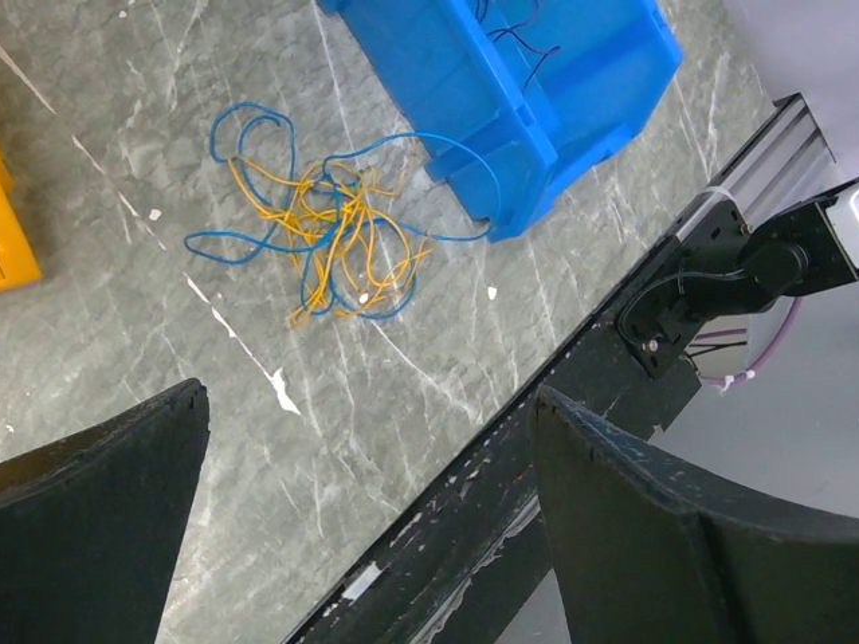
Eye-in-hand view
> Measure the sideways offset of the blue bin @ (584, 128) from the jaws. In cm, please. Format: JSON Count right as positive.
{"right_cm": 15.9}
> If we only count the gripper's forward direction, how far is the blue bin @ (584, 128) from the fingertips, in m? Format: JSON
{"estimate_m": 0.340}
